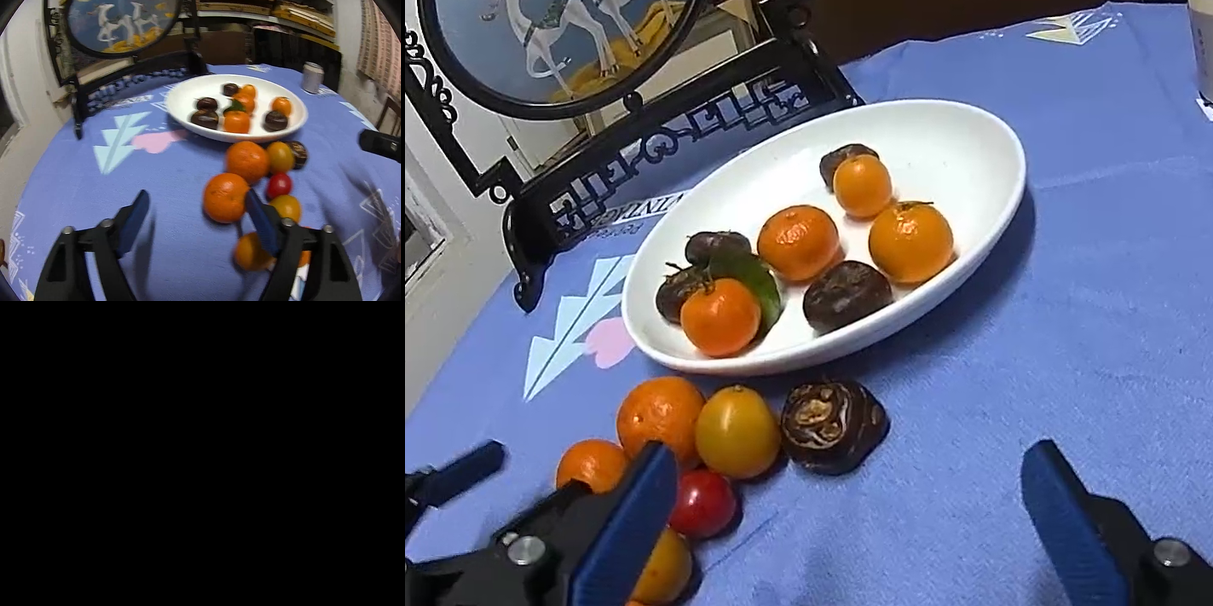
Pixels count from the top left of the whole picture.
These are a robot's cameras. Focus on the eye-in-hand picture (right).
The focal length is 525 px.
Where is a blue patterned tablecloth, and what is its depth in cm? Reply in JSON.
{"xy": [1189, 318], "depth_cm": 18.7}
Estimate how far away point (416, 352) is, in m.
0.990
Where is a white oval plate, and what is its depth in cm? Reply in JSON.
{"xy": [984, 147], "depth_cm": 30.3}
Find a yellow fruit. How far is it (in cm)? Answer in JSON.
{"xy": [738, 430], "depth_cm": 20.2}
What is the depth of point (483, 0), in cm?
34.5
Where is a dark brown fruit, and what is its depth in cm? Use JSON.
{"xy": [835, 424], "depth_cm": 20.0}
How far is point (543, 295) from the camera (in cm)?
45.7
